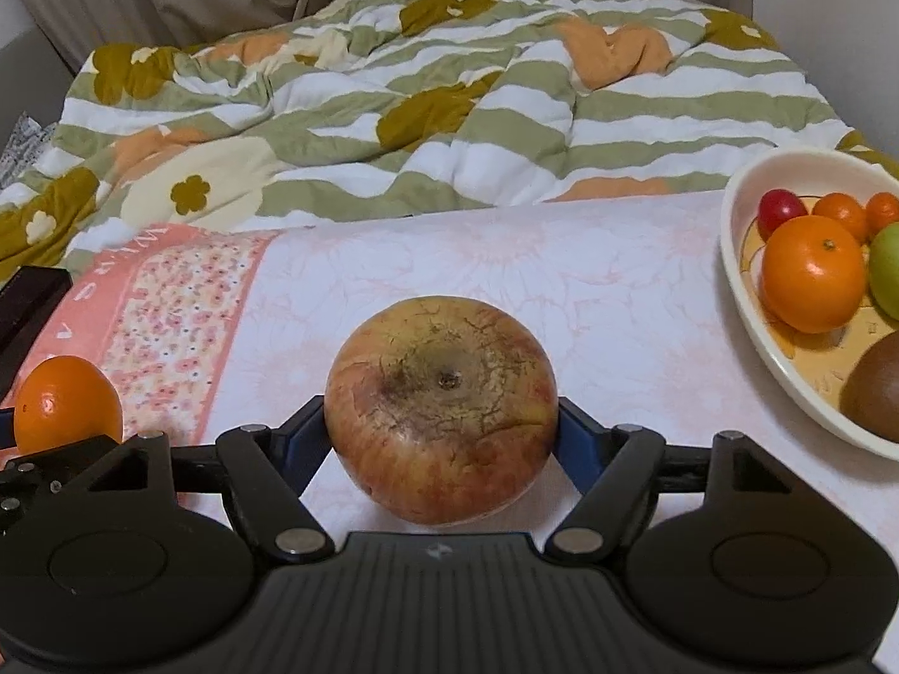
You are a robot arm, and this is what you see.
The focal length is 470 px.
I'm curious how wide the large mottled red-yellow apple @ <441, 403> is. 2.3 in
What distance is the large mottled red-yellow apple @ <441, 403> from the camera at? 4.3 in
